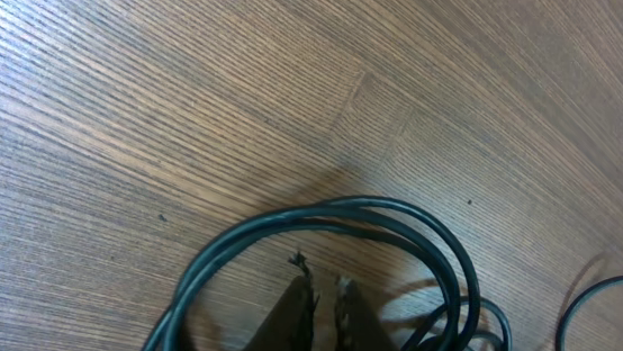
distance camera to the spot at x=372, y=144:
7.8 in.
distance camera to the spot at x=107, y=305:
6.5 in.
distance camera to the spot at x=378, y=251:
8.4 in.
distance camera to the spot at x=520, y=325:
10.8 in.
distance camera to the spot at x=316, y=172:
7.5 in.
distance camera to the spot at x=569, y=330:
11.9 in.
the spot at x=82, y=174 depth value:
6.0 in.
